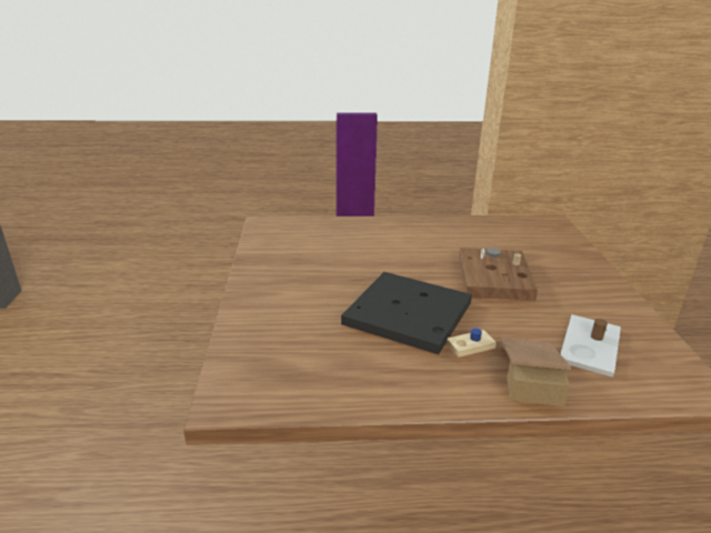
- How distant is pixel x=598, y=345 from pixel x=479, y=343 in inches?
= 7.1
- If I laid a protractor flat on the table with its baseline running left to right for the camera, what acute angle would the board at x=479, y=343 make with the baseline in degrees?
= 21
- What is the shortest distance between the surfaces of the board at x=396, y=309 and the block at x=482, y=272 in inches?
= 0.6
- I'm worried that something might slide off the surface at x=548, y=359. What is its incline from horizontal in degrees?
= 21
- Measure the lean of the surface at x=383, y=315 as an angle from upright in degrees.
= 90
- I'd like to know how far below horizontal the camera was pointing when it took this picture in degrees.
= 29
